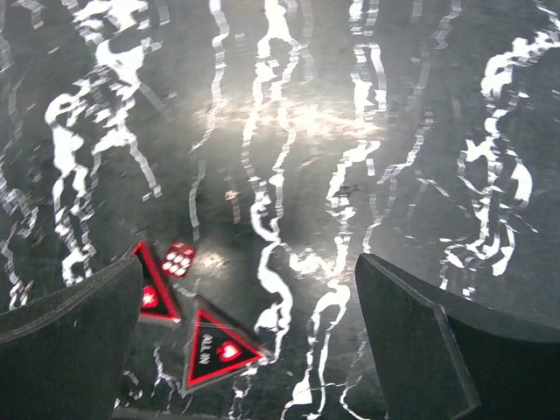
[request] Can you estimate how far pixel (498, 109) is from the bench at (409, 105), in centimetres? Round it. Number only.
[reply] 6
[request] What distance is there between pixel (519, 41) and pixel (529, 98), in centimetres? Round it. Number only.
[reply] 4
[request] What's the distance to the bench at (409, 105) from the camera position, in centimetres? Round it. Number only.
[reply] 26
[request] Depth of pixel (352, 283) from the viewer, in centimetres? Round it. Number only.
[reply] 27
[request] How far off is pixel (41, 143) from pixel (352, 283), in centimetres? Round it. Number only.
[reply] 23
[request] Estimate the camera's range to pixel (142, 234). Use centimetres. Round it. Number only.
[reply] 25
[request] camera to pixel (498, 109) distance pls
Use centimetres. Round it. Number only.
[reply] 26
